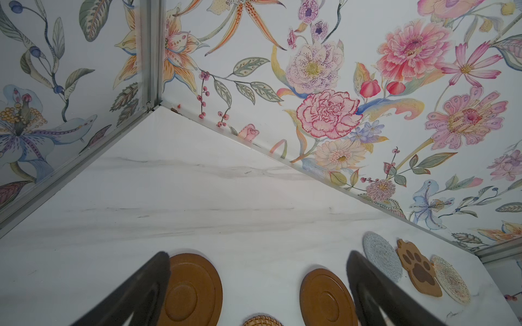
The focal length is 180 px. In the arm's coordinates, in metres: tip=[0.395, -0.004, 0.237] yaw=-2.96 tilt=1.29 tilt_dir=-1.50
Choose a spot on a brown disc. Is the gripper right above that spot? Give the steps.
Brown disc: pixel (193, 302)
Where the gripper would land: (191, 324)
Error right in the image: about -0.004 m
Error up in the image: about 0.020 m
Image right, in the arm's axes = (cos(yaw), sin(yaw)) = (cos(-2.96), sin(-2.96)) = (-0.984, -0.181)
Image up, in the arm's axes = (-sin(yaw), cos(yaw)) = (0.181, -0.984)
Move = error right * image right + error up * image up = -0.004 * (-0.984, -0.181) + 0.020 * (0.181, -0.984) = (0.008, -0.019) m
New position = tip + move = (0.395, -0.004) + (0.008, -0.019) = (0.403, -0.023) m
Distance to move = sqrt(0.008^2 + (-0.019)^2) = 0.021 m
Lined up (within 0.02 m)? 0.021 >= 0.02, so no
